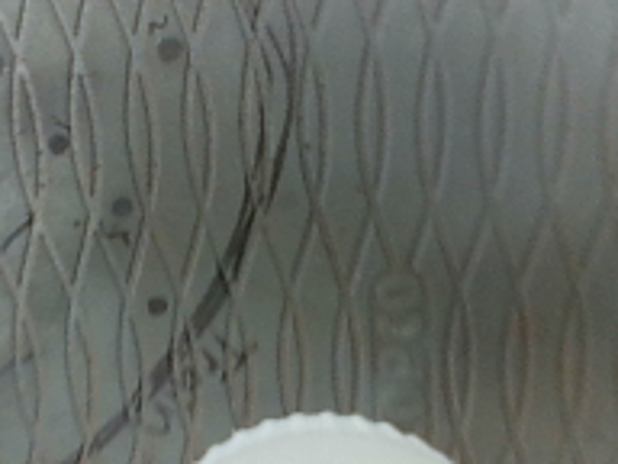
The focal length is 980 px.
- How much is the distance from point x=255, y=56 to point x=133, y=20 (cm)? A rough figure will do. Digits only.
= 2
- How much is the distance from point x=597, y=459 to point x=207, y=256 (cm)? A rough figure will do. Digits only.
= 8
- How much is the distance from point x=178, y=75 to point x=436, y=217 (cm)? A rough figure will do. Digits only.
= 5
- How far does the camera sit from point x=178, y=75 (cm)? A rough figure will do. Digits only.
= 17
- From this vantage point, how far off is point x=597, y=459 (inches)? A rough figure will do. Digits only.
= 7
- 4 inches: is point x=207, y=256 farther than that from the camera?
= yes
